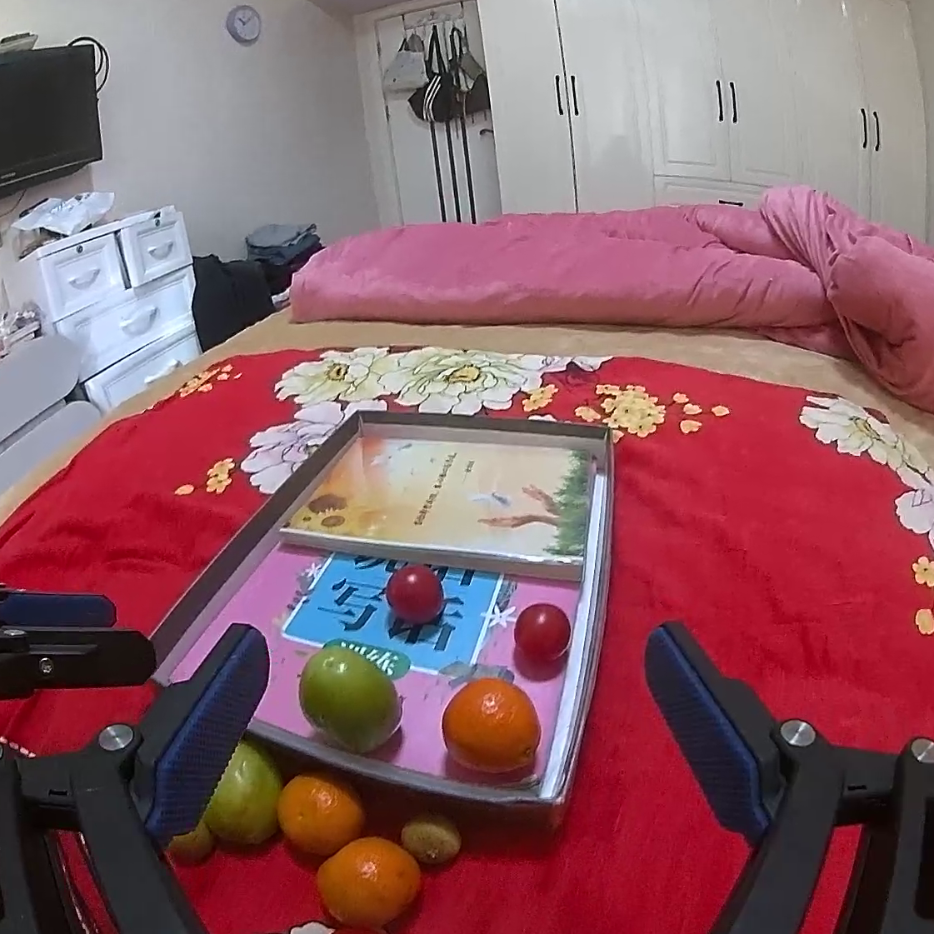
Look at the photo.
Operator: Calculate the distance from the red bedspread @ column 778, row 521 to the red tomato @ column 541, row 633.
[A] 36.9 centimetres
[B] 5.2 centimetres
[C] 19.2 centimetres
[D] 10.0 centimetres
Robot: [C] 19.2 centimetres
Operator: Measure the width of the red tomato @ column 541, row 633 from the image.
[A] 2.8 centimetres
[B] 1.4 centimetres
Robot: [A] 2.8 centimetres
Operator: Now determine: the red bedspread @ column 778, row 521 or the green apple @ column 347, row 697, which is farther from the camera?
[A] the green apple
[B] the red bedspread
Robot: [B] the red bedspread
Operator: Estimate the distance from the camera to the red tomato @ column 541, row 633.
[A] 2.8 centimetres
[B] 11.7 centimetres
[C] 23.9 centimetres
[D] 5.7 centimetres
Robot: [C] 23.9 centimetres
